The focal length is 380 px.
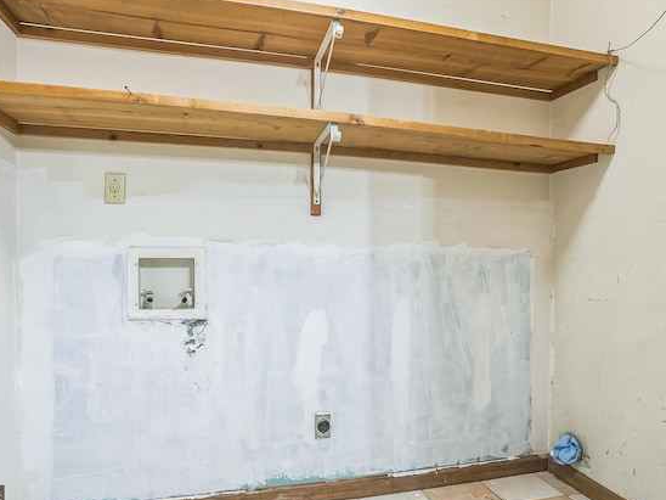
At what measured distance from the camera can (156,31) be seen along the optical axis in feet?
4.45

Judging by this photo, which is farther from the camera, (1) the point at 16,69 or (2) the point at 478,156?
(2) the point at 478,156

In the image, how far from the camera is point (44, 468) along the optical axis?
1331 mm

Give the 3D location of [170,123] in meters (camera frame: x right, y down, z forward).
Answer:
(-0.57, -0.44, 1.31)

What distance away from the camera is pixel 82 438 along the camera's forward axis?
1.36 meters

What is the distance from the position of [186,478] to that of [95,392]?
0.48 m

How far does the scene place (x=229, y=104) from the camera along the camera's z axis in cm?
116

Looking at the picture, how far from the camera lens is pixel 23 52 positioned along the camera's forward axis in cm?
130

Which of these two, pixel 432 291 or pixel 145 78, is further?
pixel 432 291

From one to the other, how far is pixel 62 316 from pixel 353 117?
125cm

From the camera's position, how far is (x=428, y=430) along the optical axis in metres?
1.72

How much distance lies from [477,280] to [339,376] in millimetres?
766

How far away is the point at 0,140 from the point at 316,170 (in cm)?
108

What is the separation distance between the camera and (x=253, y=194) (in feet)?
5.00

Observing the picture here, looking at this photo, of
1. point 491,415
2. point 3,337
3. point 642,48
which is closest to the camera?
point 3,337

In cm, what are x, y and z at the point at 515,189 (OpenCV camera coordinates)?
(86, -29, 185)

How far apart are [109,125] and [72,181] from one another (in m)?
0.25

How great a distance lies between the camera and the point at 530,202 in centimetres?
187

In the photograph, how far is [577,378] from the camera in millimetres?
1746

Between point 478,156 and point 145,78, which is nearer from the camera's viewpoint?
point 145,78

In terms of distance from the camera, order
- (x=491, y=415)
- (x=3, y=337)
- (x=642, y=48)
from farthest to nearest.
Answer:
(x=491, y=415), (x=642, y=48), (x=3, y=337)

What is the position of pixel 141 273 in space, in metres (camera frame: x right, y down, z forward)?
(-0.73, 0.09, 1.43)

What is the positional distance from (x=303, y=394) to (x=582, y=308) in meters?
1.28
